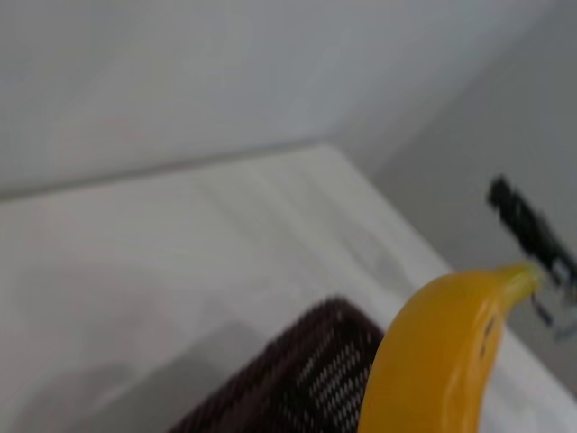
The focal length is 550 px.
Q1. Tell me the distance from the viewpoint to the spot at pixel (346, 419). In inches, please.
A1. It's roughly 17.7 in from the lens.

